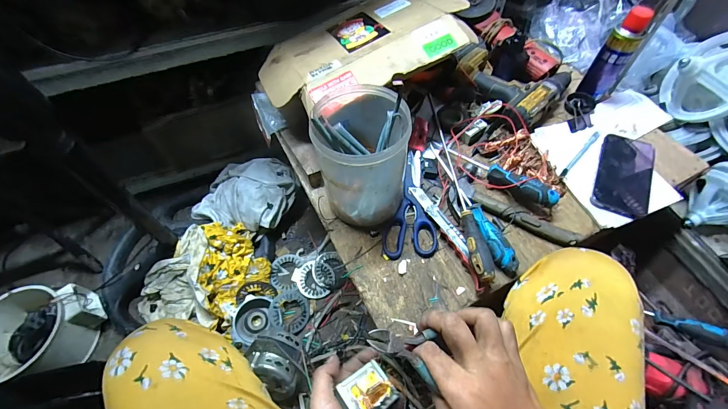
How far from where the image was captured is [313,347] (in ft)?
2.45

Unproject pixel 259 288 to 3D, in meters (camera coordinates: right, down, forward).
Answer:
(-0.249, 0.200, 0.784)

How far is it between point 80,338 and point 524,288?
2.973 feet

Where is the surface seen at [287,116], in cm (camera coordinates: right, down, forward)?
(-14.4, -16.6, 62.5)

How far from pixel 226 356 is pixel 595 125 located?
0.74 metres

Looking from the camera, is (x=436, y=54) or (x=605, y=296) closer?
(x=605, y=296)

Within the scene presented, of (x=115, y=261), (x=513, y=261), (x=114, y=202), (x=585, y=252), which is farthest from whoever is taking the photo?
(x=115, y=261)

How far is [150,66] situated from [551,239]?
84.8cm

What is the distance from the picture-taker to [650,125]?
0.63 m

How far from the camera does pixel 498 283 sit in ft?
1.60

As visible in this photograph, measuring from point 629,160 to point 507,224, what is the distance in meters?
0.25

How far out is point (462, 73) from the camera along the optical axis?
0.65 meters

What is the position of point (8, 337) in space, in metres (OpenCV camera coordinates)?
(-0.794, 0.298, 0.738)

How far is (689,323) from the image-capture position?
591mm

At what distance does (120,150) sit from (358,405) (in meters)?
0.79

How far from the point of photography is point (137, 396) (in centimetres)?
35.2

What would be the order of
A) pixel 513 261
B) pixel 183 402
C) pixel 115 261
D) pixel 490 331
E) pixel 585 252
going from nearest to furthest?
pixel 490 331, pixel 183 402, pixel 585 252, pixel 513 261, pixel 115 261

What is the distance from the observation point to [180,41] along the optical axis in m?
0.70

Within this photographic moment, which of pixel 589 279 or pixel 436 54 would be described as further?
pixel 436 54

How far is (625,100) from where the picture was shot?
2.211 feet

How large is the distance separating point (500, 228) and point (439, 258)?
116 mm

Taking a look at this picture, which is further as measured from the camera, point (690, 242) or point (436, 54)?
point (690, 242)

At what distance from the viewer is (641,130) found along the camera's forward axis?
0.63 m
